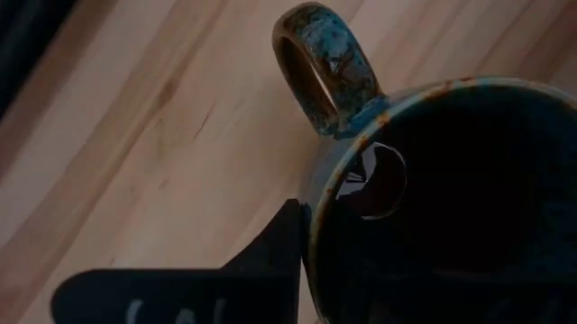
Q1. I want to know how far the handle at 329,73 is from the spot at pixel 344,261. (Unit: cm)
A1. Approx. 5.3 cm

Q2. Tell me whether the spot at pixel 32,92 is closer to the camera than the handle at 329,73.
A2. No

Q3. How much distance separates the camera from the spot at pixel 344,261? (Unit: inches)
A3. Approx. 3.0 in

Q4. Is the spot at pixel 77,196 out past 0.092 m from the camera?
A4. Yes

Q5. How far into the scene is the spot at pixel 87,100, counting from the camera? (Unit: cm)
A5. Approx. 16.7 cm

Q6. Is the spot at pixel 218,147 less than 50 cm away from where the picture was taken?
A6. Yes

